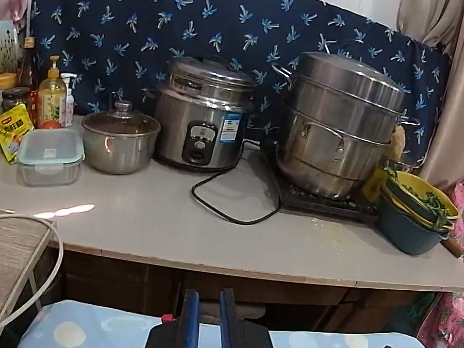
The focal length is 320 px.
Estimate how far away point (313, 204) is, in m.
0.722
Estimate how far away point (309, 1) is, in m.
0.771
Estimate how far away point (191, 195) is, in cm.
70.4
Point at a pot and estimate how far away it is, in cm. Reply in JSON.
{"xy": [118, 140], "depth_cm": 66.4}
